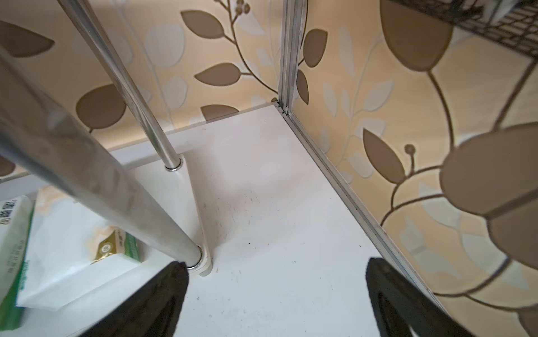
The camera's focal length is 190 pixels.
Is the gripper more to the left than the white tissue pack @ [81, 252] is? (Y/N) N
How far ahead along the tool axis is the white tissue pack @ [81, 252] from the TCP? Tell me briefly. The white tissue pack @ [81, 252]: 7 centimetres.
